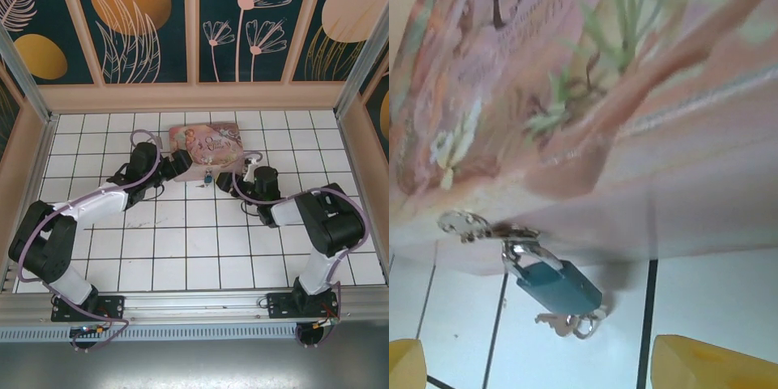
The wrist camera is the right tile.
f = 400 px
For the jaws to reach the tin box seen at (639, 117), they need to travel 2 centimetres right, 6 centimetres up and 0 centimetres forward.
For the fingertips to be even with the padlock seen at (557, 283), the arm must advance 5 centimetres.
